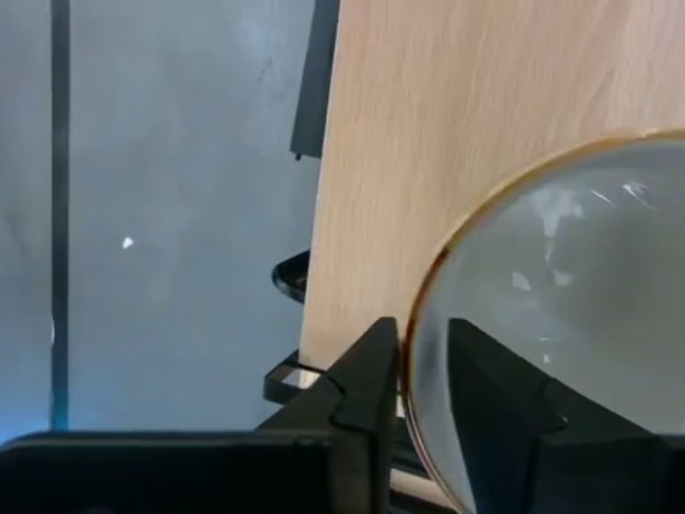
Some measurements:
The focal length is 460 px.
Prompt: Could you estimate how far the point at (119, 360) is from the camera? I need it in feet.
Response: 5.5

Prompt: Looking at this photo, is the point at (104, 299) farther from the camera than the point at (571, 99)?
Response: Yes

Prompt: The point at (254, 249) closer than 2 feet to the lens?
Response: No

Prompt: Which is at a greater distance from the camera, the point at (557, 129) or the point at (149, 353)?
Response: point at (149, 353)

Prompt: How far into the scene is the point at (84, 336), counting from the camera? I need it in feet.
Response: 5.6

Prompt: Straight-line distance, the point at (104, 299) to the point at (149, 353)? I need it in feet.
Response: 0.8

